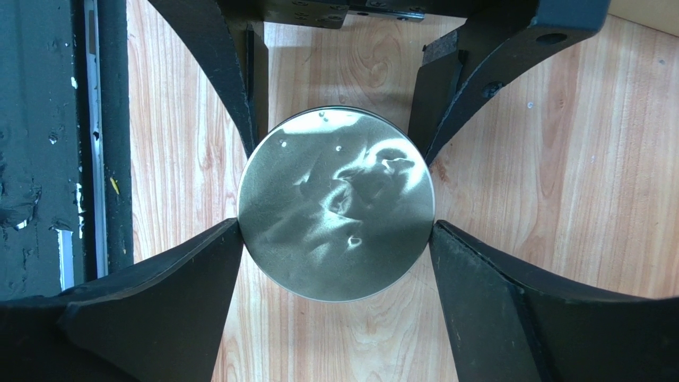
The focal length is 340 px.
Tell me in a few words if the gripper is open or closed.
Open, with its fingers apart
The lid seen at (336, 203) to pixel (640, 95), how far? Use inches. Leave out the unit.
6.9
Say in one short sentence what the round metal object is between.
The round metal object is between the black gripper fingers.
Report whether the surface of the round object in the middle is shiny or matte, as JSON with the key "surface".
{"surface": "shiny"}
